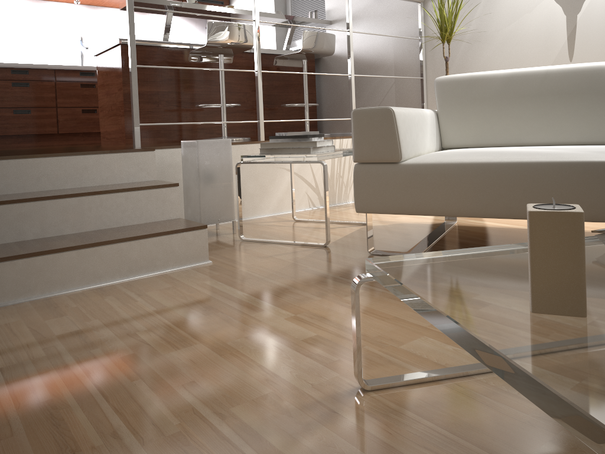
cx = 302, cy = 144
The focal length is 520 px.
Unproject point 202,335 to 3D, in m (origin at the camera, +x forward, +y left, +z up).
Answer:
(1.30, 0.25, -0.48)

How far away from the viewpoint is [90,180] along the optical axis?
2.24 m

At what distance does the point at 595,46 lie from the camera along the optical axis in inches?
119

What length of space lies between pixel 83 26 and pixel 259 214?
4009 millimetres

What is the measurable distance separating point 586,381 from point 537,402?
0.16 feet

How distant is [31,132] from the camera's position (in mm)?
4991

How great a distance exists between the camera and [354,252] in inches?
82.7

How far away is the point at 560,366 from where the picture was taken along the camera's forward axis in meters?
0.53

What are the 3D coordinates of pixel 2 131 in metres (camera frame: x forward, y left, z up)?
(4.85, 2.81, 0.12)

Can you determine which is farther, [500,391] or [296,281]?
[296,281]

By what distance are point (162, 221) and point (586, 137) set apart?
1769 millimetres

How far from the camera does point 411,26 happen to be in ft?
13.4

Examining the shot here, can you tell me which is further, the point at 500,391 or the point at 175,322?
the point at 175,322

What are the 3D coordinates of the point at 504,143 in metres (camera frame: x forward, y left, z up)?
(2.24, -0.87, 0.00)

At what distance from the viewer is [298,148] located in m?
2.34

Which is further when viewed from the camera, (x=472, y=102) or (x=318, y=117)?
(x=318, y=117)

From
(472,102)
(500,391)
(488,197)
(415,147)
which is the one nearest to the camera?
(500,391)

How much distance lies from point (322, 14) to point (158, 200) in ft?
11.4

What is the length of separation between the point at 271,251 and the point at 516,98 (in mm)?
1241

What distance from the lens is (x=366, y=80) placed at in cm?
453

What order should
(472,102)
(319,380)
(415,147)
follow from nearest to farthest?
(319,380), (415,147), (472,102)

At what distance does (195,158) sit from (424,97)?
2.14 m

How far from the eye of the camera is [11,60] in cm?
545
